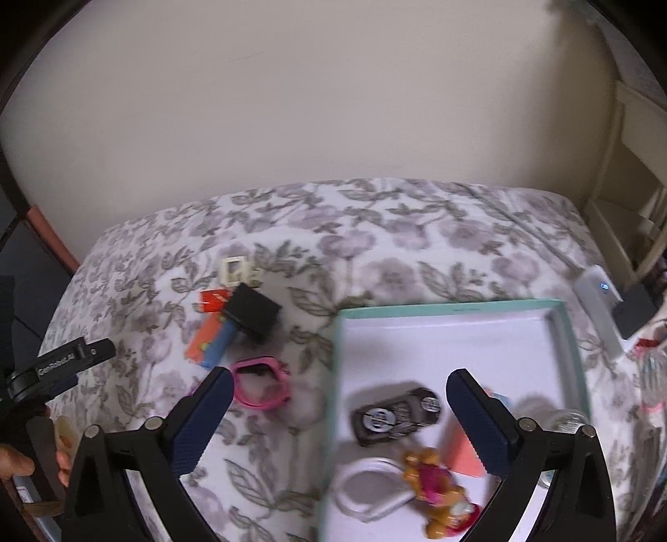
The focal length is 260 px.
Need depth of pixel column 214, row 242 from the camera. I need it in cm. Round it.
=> The depth is 37 cm.
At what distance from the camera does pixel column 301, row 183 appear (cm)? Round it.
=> The depth is 41 cm.
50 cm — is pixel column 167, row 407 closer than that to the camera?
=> Yep.
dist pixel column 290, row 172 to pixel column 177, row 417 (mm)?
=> Looks like 439 mm.
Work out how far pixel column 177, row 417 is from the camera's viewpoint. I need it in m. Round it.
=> Maybe 0.07 m.
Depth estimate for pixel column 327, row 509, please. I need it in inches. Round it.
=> Pixel column 327, row 509 sits about 5 in away.
